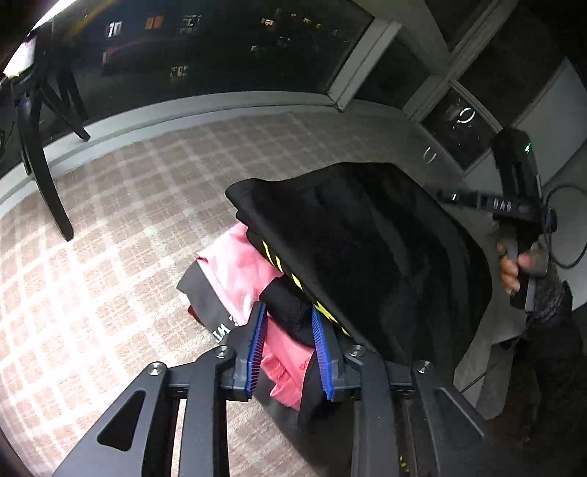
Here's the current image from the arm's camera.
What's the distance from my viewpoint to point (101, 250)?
14 cm.

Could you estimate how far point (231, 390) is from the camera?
6 cm.

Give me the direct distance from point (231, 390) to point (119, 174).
24 cm.

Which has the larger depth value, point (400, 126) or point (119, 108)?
Point (400, 126).

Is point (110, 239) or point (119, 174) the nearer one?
Point (110, 239).

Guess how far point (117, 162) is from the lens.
18 cm.

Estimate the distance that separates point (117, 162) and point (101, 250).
11 cm.

